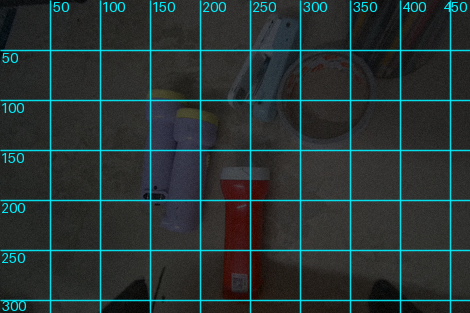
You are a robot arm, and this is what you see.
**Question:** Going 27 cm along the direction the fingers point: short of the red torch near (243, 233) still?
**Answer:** no

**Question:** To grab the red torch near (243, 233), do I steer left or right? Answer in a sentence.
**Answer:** To line up with the red torch near (243, 233), the gripper must shift left.

